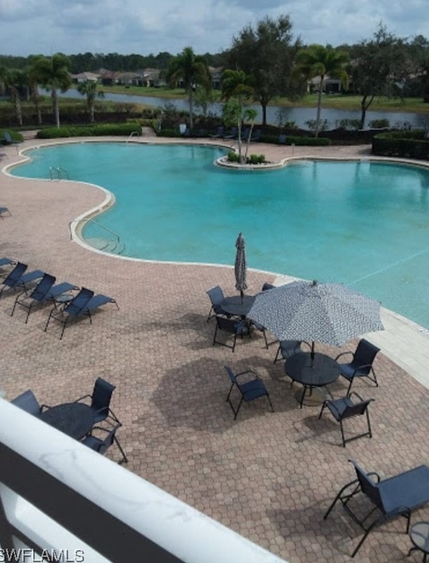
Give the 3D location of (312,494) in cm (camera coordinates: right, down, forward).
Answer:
(139, 304, 711)

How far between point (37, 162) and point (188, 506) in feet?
129

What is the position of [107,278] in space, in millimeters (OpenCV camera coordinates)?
(-3227, -102, 15048)

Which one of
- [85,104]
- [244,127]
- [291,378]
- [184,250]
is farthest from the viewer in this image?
[85,104]

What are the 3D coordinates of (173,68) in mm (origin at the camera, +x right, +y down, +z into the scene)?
(-3742, -19493, 45579)

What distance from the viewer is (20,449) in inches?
50.4

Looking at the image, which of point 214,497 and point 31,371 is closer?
point 214,497

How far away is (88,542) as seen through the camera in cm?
123

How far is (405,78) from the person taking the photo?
150 feet

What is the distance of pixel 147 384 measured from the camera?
972 cm

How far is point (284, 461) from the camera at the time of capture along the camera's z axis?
770cm

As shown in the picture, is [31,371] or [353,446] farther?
[31,371]

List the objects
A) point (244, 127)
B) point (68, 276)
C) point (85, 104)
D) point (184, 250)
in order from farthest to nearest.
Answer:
point (85, 104) → point (244, 127) → point (184, 250) → point (68, 276)

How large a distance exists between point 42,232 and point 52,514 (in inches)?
775

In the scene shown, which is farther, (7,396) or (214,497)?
(7,396)

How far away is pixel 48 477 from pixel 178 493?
20.8ft

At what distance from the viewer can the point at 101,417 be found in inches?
322

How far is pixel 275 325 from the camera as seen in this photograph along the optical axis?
847 cm

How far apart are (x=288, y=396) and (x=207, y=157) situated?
3064 cm

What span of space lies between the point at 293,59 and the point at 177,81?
10848 millimetres

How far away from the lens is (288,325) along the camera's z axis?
8326 mm

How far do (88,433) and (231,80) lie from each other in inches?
1450

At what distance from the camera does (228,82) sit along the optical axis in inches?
1554
